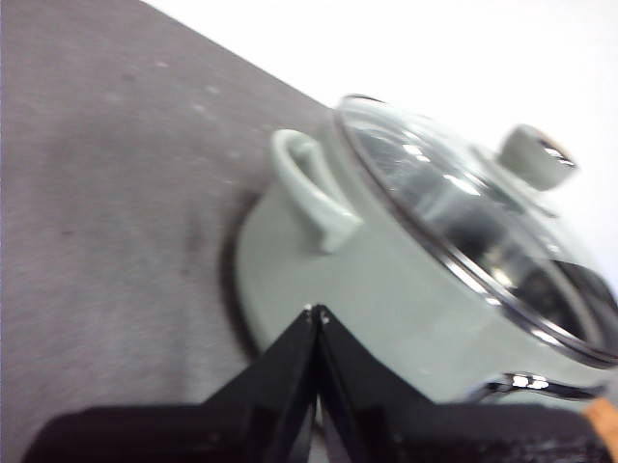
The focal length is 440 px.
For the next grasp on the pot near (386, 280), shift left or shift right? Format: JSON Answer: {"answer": "right"}
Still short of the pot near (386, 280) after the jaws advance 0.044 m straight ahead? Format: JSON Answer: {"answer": true}
